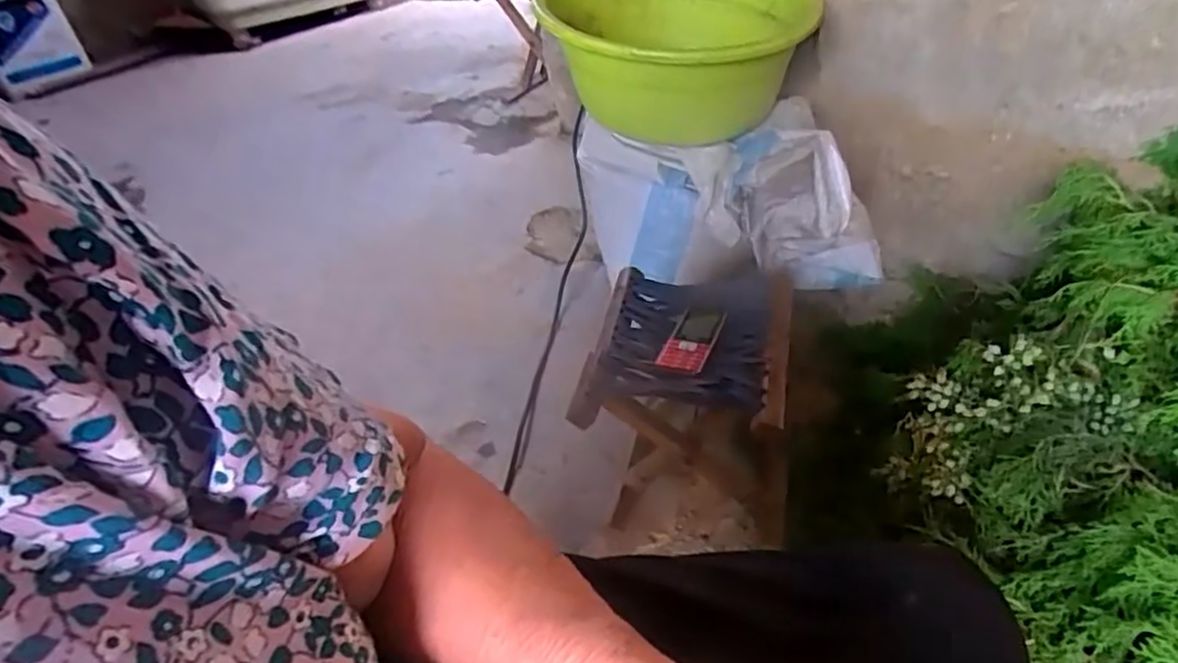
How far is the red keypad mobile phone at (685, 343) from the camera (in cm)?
80.3
